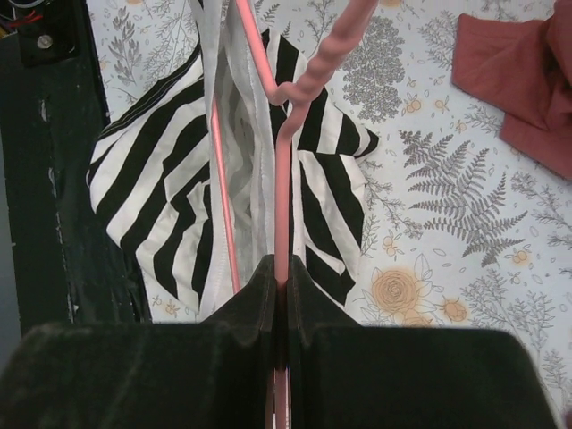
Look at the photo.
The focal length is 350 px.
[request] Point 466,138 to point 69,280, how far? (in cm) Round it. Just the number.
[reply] 44
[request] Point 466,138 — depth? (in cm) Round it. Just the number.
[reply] 36
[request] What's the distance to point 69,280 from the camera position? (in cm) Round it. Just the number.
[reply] 36
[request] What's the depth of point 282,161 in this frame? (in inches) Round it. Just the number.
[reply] 4
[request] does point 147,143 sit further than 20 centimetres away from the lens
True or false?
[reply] True.
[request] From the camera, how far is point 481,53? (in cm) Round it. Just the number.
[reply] 37
